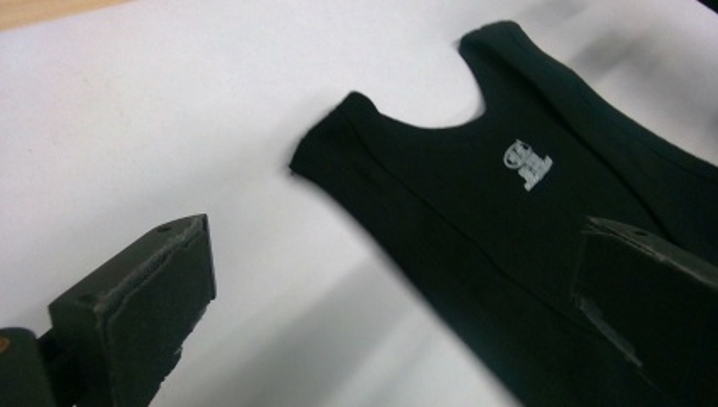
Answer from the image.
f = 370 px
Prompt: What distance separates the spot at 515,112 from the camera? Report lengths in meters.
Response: ~0.225 m.

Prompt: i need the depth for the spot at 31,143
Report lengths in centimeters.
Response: ~14.5 cm.

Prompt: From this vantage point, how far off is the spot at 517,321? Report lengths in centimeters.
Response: ~15.5 cm.

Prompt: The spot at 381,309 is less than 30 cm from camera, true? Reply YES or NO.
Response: YES.

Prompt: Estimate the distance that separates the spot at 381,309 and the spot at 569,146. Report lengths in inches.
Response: ~6.3 in.

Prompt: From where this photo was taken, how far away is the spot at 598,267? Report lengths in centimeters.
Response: ~8.2 cm.

